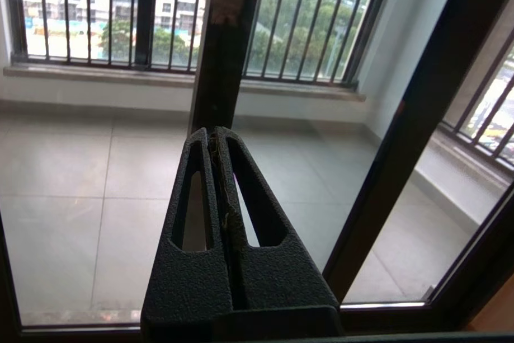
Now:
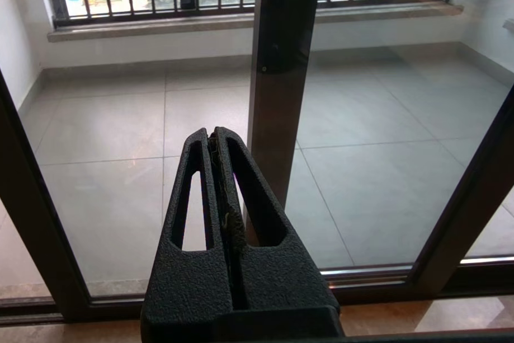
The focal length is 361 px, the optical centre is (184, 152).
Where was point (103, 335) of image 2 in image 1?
out of view
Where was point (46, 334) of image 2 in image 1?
out of view
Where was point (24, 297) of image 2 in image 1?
out of view
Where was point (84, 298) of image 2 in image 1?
[16, 326]
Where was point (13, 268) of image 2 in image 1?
out of view
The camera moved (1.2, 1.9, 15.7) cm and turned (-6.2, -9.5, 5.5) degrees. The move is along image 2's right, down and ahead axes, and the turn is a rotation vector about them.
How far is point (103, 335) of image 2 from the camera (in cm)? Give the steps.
Match in image 1: out of view, so can't triangulate
Depth: about 94.8 cm
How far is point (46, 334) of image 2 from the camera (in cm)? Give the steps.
Match in image 1: out of view, so can't triangulate
Depth: about 97.5 cm
